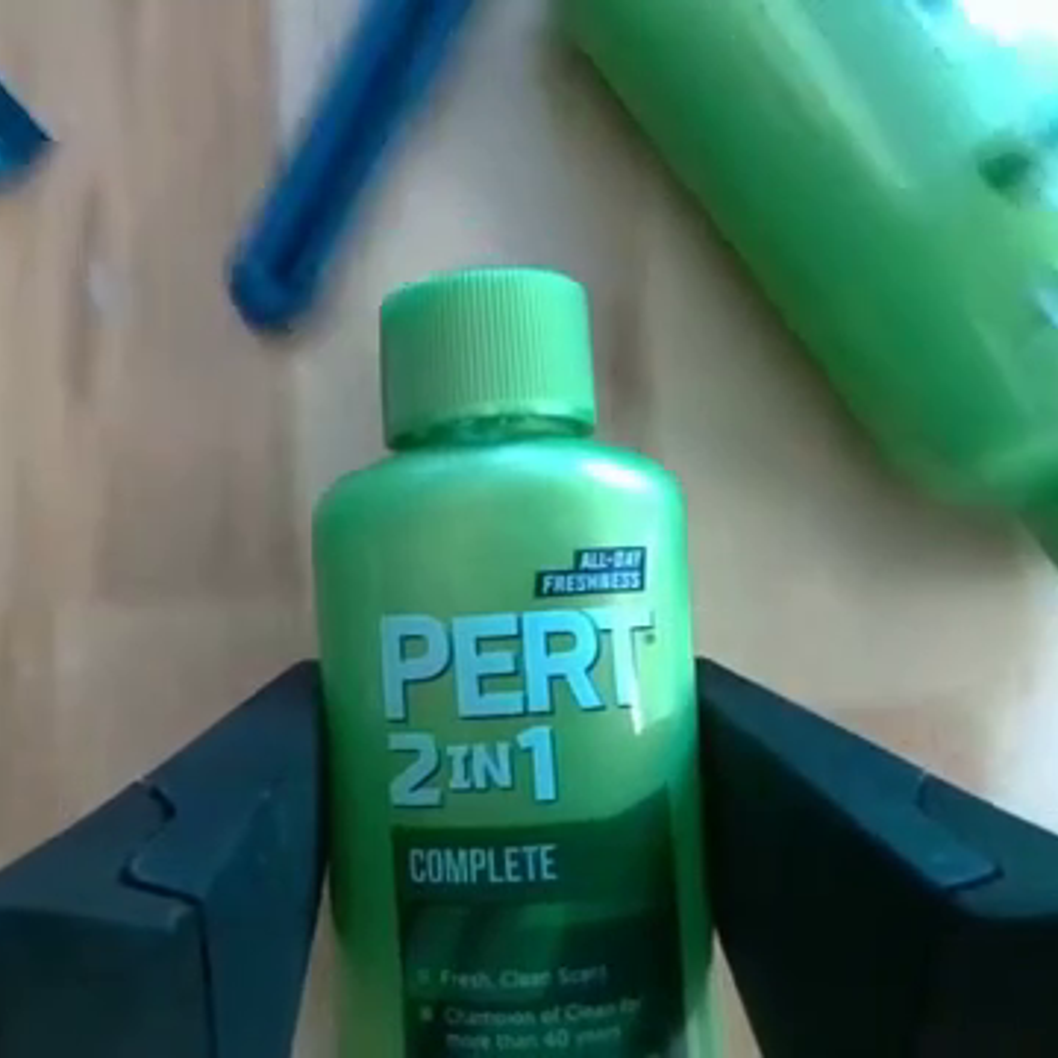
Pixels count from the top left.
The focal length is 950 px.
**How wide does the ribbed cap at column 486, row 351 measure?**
1.4 cm

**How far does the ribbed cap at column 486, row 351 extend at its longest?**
2.0 cm

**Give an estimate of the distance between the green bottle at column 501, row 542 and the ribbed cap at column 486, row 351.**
1.9 cm

